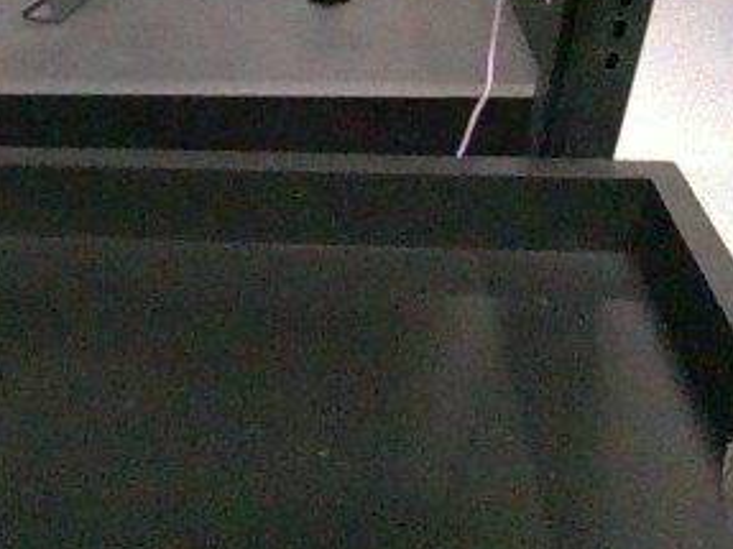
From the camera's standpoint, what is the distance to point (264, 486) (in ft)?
2.015

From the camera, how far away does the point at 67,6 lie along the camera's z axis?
1.132m

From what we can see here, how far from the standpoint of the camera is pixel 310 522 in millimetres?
594

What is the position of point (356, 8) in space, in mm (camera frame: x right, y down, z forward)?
(-14, -307, 1170)

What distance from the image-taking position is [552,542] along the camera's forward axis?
59.9 cm

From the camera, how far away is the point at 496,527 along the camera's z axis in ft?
1.982

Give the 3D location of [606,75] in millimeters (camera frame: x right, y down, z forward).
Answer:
(178, -151, 789)

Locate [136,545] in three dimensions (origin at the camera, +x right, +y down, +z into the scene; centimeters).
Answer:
(-13.0, 15.2, 56.7)

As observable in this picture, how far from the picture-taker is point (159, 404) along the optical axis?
25.94 inches

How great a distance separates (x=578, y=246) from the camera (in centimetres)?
82.8

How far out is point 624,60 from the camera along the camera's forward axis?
30.87 inches

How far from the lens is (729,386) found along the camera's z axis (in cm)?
67.3
